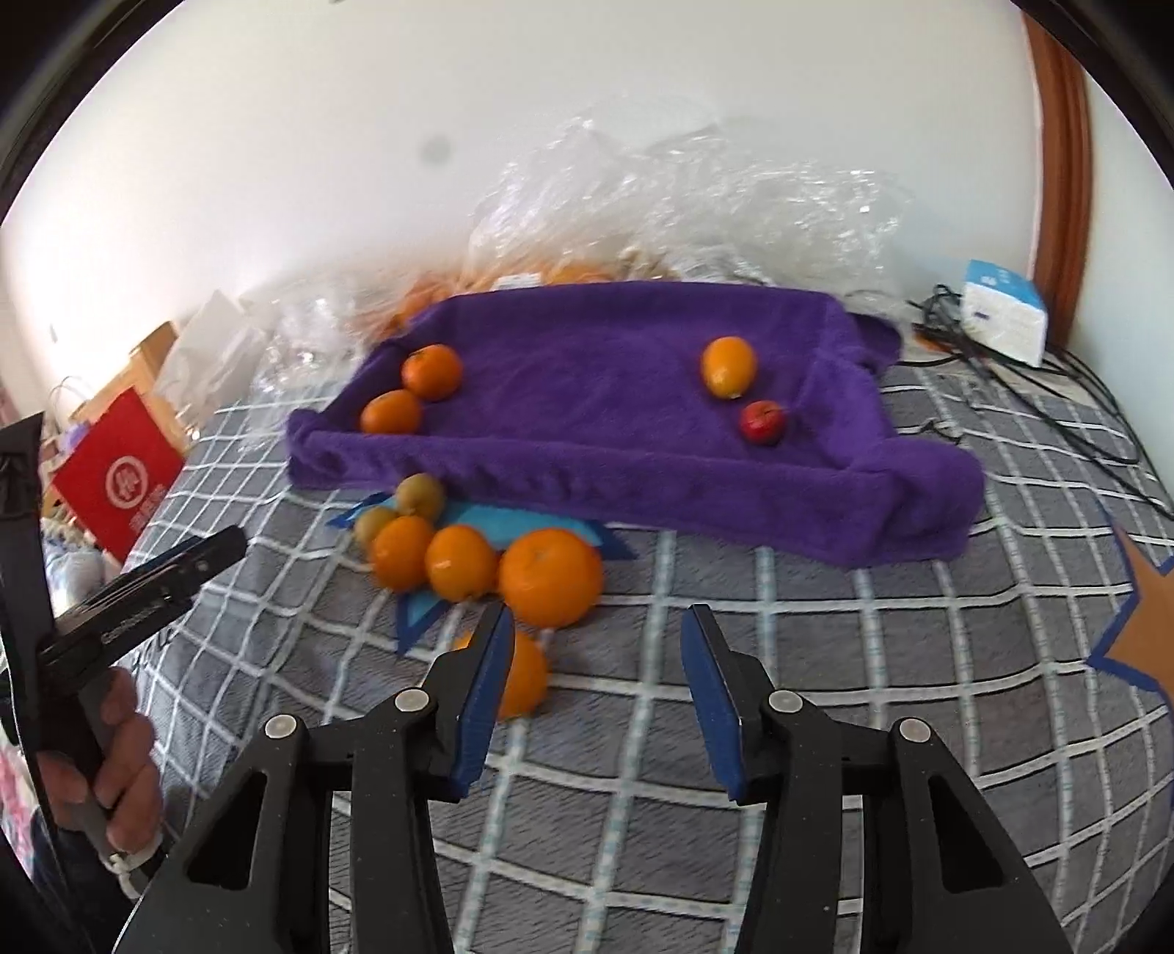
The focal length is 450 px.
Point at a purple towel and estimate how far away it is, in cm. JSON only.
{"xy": [580, 409], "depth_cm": 26.5}
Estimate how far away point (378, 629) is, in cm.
18.2
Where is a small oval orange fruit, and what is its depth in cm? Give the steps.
Position in the image: (458, 561)
Endpoints: (454, 524), (468, 598)
Size in the image = √((468 - 454)² + (598 - 524)²) = 75 px
Actual size ≈ 3.2 cm
Distance from the camera = focal length × actual size / size in the image = 450 × 3.2 / 75 = 19.2 cm
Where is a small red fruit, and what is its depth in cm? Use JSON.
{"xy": [764, 419], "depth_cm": 21.3}
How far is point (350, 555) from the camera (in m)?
0.217
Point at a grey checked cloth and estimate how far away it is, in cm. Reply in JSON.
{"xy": [596, 833], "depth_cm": 11.5}
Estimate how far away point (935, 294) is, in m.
0.336
